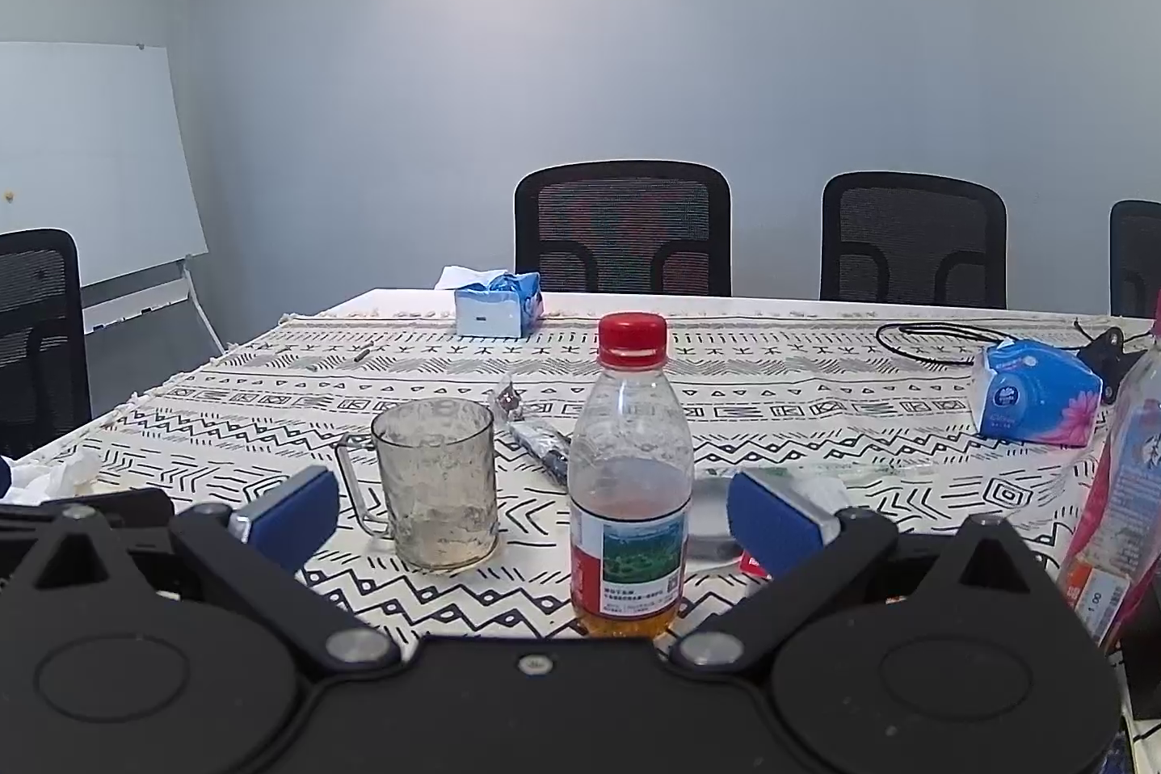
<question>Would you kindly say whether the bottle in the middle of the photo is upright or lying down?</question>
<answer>Standing upright</answer>
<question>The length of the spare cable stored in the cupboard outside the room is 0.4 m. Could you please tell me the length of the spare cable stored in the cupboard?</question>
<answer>0.4 m</answer>
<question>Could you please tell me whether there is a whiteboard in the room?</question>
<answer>Yes, there is a whiteboard on the left side.</answer>
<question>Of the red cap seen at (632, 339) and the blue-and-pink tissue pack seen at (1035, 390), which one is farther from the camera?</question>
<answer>the blue-and-pink tissue pack</answer>
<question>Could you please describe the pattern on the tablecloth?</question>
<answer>It has black zigzags, triangles and other geometric line designs on a pale background.</answer>
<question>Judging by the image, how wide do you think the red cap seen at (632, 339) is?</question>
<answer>1.3 inches</answer>
